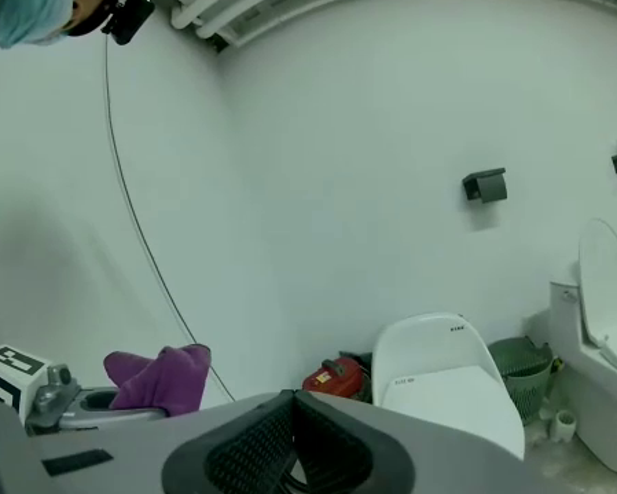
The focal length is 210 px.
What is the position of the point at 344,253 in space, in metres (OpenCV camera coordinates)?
(0.181, 0.033, 1.052)

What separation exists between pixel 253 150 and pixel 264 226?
0.464 metres

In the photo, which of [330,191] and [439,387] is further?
[330,191]

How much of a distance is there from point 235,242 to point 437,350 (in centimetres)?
92.7

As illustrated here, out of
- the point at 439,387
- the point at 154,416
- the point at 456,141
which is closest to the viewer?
the point at 154,416

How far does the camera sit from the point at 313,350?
1.121 metres

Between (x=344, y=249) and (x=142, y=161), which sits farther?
(x=344, y=249)

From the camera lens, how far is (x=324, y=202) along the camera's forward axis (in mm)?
1076

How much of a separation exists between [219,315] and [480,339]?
0.936 metres

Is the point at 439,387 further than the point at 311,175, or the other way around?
the point at 311,175

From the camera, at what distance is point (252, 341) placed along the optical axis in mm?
797

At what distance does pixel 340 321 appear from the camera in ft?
3.502

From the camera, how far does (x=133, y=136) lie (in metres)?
0.576

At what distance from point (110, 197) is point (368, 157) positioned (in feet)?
3.449

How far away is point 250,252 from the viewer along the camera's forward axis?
1.005 m

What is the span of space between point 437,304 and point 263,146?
1262mm

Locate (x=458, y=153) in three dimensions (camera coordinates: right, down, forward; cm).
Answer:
(70.1, -46.1, 86.4)

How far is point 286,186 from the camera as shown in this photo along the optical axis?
3.736ft

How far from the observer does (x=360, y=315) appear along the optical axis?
1032mm

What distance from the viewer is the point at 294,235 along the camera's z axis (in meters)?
1.132

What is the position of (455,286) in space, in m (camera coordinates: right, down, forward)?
(0.709, 0.166, 0.883)

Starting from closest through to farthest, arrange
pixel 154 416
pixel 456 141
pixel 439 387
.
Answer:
pixel 154 416 < pixel 439 387 < pixel 456 141

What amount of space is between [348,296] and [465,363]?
614 mm
